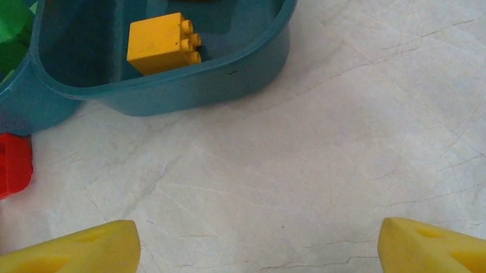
Exercise: find the lateral displacement from the fingertips to the teal tub seen at (241, 79). (in m)
0.009 meters left
